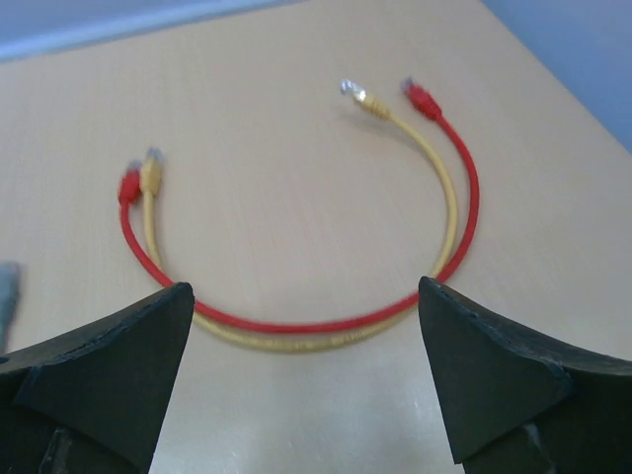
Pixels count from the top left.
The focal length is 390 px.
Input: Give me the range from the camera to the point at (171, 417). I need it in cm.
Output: 19.8cm.
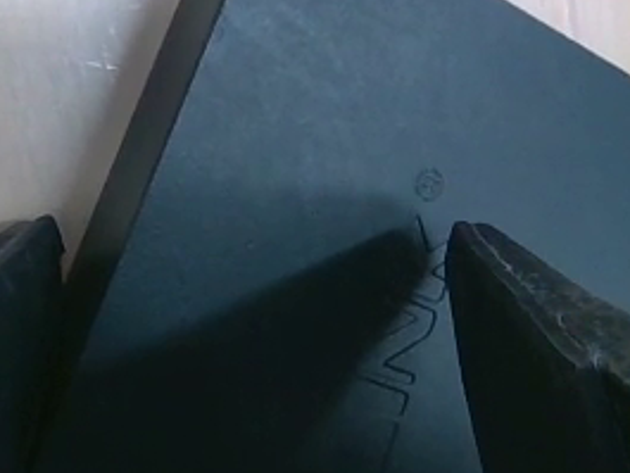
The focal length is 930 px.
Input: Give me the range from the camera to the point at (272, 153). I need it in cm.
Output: 14.6cm.
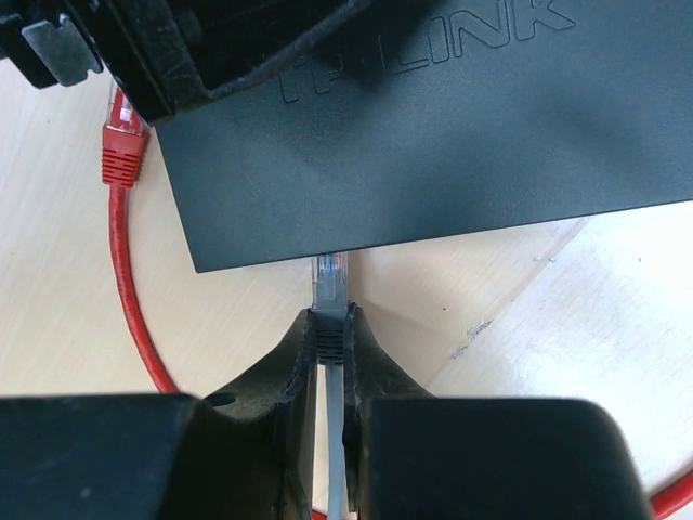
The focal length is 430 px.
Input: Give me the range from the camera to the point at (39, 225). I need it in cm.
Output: 17.8cm.
